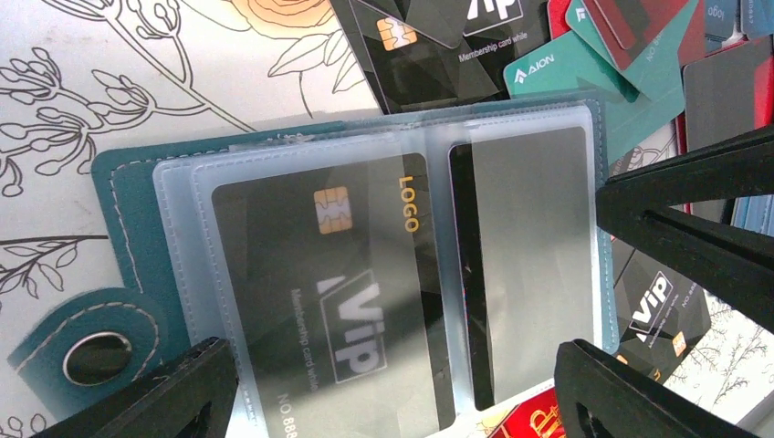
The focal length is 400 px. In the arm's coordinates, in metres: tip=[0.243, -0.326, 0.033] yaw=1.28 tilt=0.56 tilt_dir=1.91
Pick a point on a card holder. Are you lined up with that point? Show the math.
Card holder: at (128, 229)
Going straight down, the gripper lands at: (373, 338)
Gap right in the image ~ -0.056 m
Gap up in the image ~ 0.032 m
Image right, in the arm's axes = (cos(yaw), sin(yaw)) = (cos(1.28), sin(1.28)) = (0.287, 0.958)
Image up, in the arm's axes = (-sin(yaw), cos(yaw)) = (-0.958, 0.287)
Move = gap right * image right + gap up * image up = -0.056 * (0.287, 0.958) + 0.032 * (-0.958, 0.287) = (-0.047, -0.044) m
New position = tip + move = (0.243, -0.326) + (-0.047, -0.044) = (0.196, -0.370) m
Length of the move = sqrt((-0.047)**2 + (-0.044)**2) = 0.064 m
Lined up (within 0.02 m)? 0.064 >= 0.02, so no
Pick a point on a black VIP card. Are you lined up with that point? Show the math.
Black VIP card: at (320, 292)
Going straight down, the gripper lands at: (373, 338)
Gap right in the image ~ -0.014 m
Gap up in the image ~ 0.016 m
Image right, in the arm's axes = (cos(yaw), sin(yaw)) = (cos(1.28), sin(1.28)) = (0.287, 0.958)
Image up, in the arm's axes = (-sin(yaw), cos(yaw)) = (-0.958, 0.287)
Move = gap right * image right + gap up * image up = -0.014 * (0.287, 0.958) + 0.016 * (-0.958, 0.287) = (-0.019, -0.009) m
New position = tip + move = (0.243, -0.326) + (-0.019, -0.009) = (0.224, -0.335) m
Length of the move = sqrt((-0.019)**2 + (-0.009)**2) = 0.021 m
Lined up (within 0.02 m)? 0.021 >= 0.02, so no
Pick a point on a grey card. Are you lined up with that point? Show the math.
Grey card: at (529, 256)
Going straight down, the gripper lands at: (373, 338)
Gap right in the image ~ 0.054 m
Gap up in the image ~ 0.017 m
Image right, in the arm's axes = (cos(yaw), sin(yaw)) = (cos(1.28), sin(1.28)) = (0.287, 0.958)
Image up, in the arm's axes = (-sin(yaw), cos(yaw)) = (-0.958, 0.287)
Move = gap right * image right + gap up * image up = 0.054 * (0.287, 0.958) + 0.017 * (-0.958, 0.287) = (-0.001, 0.057) m
New position = tip + move = (0.243, -0.326) + (-0.001, 0.057) = (0.242, -0.269) m
Length of the move = sqrt((-0.001)**2 + 0.057**2) = 0.057 m
Lined up (within 0.02 m)? 0.057 >= 0.02, so no
